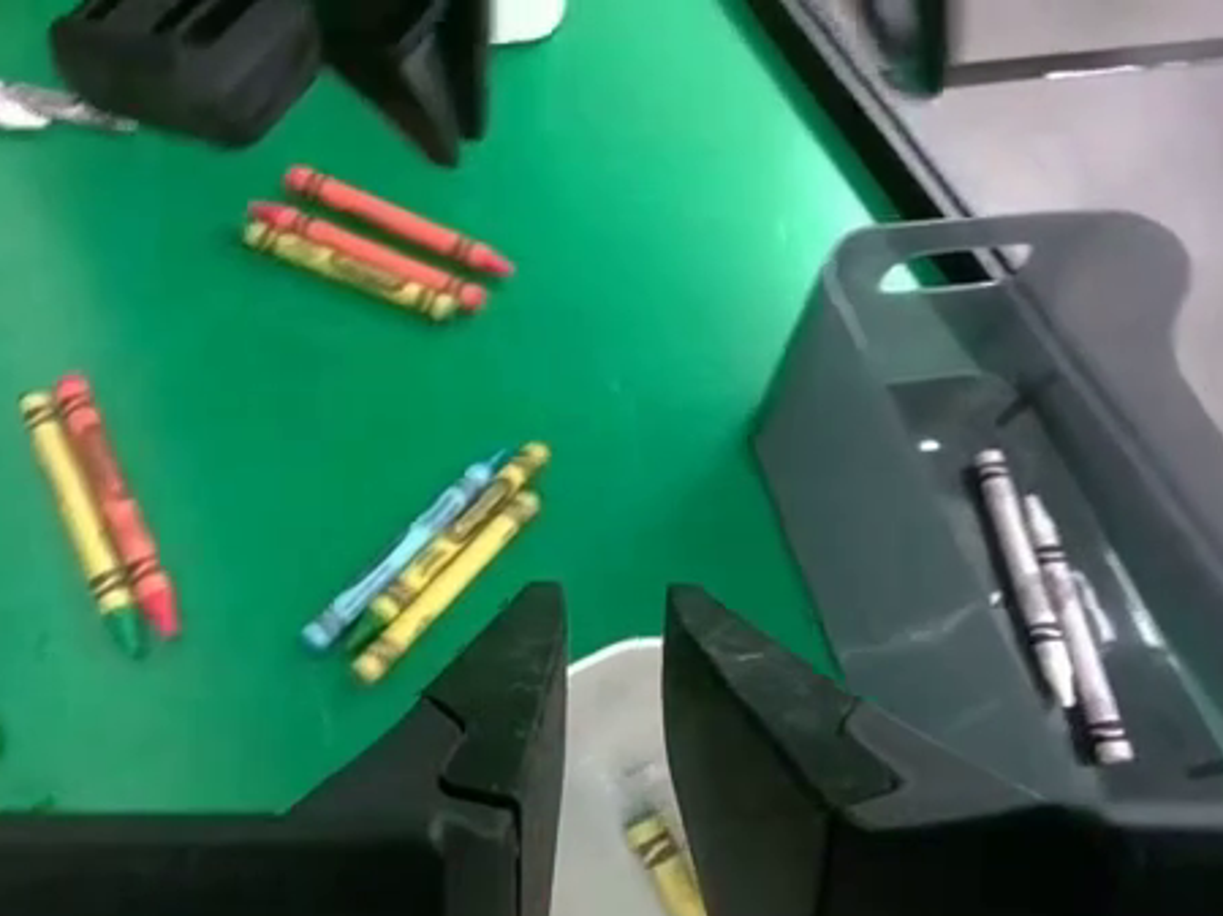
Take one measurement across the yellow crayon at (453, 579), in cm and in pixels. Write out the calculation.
Actual size ≈ 7.8 cm
Edges: (359, 677), (535, 496)
Size in the image = √((535 − 359)² + (677 − 496)²) = 252 px
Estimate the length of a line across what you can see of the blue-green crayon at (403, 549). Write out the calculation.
Actual size ≈ 8.8 cm
Edges: (308, 645), (502, 451)
Size in the image = √((502 − 308)² + (645 − 451)²) = 274 px
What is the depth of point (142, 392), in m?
0.283
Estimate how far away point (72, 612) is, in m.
0.246
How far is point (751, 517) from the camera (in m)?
0.302
